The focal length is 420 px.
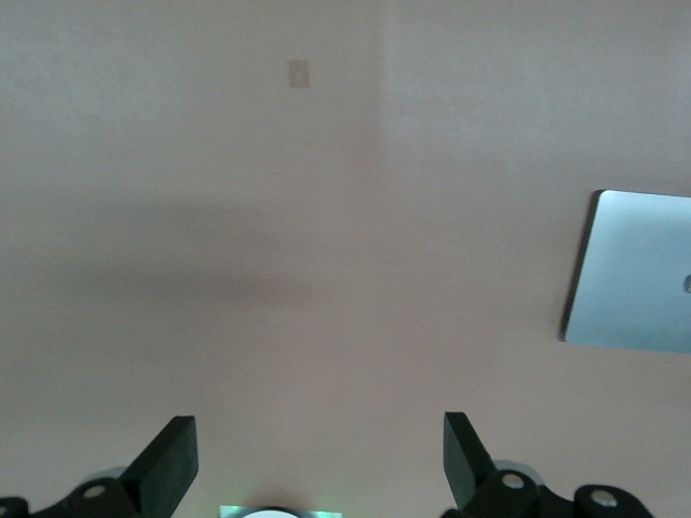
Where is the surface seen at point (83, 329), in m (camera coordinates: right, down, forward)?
(-0.362, 0.090, 0.566)

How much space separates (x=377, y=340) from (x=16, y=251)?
48.5 cm

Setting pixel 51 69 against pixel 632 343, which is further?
pixel 632 343

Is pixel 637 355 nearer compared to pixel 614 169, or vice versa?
pixel 614 169

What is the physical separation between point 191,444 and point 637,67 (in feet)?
1.95

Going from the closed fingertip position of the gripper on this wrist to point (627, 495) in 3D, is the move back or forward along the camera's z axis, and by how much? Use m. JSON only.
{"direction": "back", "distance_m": 0.069}

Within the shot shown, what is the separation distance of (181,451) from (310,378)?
1.519ft

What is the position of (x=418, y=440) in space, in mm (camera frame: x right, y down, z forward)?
(103, 263, 617)

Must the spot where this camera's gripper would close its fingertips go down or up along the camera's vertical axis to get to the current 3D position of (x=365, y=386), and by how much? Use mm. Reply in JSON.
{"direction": "down", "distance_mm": 112}

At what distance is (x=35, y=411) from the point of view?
599mm

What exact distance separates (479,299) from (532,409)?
0.638ft

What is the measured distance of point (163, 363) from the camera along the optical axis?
58.0 cm

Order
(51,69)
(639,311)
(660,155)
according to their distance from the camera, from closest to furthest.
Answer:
(51,69) → (660,155) → (639,311)

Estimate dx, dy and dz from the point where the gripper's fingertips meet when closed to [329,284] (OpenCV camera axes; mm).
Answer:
(-15, -35, 387)

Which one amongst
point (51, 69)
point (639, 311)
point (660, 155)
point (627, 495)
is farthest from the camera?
point (639, 311)

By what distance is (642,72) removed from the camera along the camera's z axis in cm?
48.4

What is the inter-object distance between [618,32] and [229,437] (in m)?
0.72

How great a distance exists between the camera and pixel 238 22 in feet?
1.53

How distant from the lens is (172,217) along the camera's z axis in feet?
1.72

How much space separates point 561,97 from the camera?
491 mm

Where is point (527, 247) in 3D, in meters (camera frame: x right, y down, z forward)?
(0.231, -0.021, 0.540)

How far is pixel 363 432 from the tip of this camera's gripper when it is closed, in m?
0.49

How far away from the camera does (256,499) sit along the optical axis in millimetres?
644

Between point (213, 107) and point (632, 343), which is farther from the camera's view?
point (632, 343)

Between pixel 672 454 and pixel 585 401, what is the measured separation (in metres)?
0.17

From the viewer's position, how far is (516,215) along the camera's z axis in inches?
20.82

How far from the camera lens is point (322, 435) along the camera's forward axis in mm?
614
